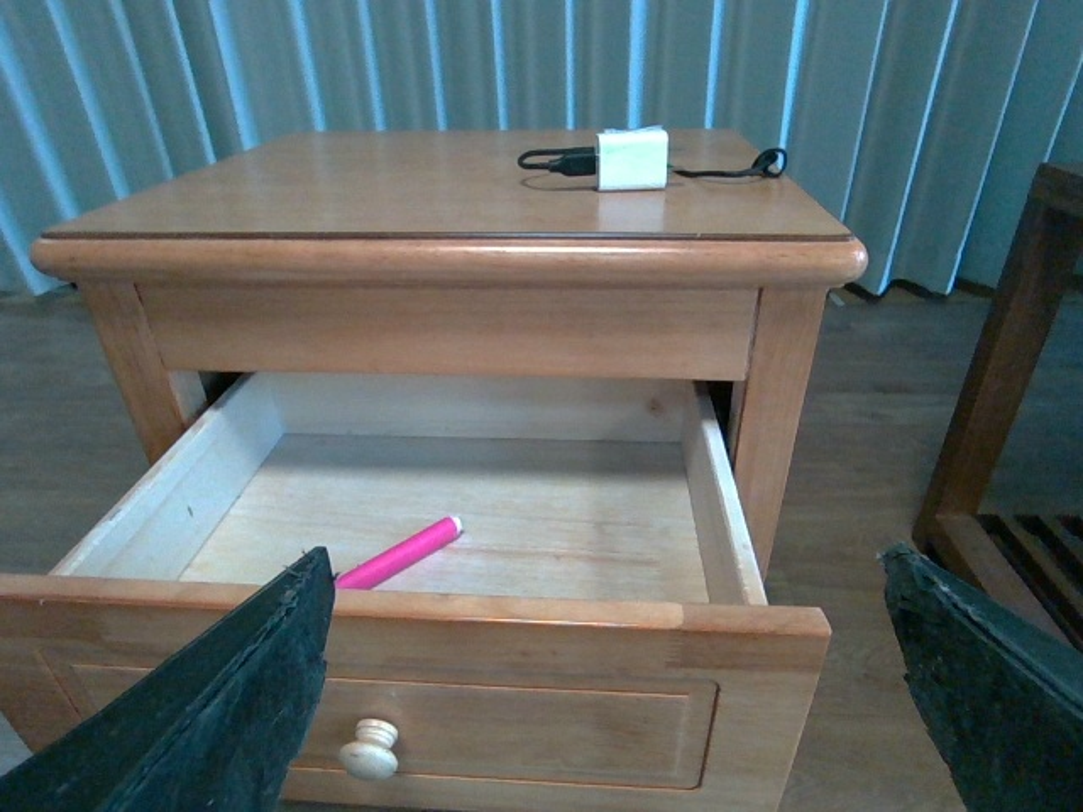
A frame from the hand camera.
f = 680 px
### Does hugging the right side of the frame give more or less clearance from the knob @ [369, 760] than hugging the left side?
more

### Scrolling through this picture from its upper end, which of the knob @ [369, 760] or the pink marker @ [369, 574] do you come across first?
the pink marker

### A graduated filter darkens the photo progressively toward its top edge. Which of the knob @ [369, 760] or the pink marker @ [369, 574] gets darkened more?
the pink marker

